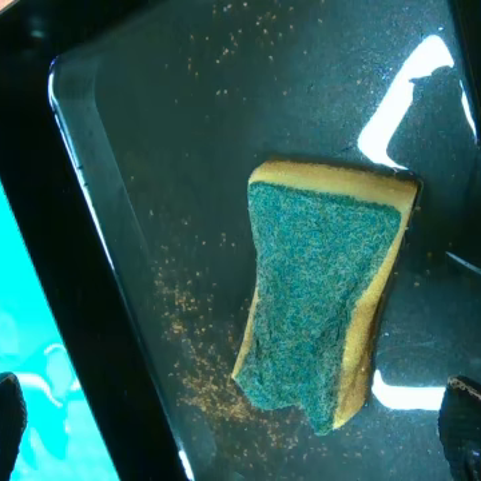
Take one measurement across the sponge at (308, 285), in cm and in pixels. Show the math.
Real size ≈ 9.4 cm
Edges: (278, 408), (339, 165)
Apparent size = √((339 - 278)² + (408 - 165)²) = 251 px
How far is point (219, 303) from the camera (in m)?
0.20
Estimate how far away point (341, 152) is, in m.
0.16
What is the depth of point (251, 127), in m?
0.17
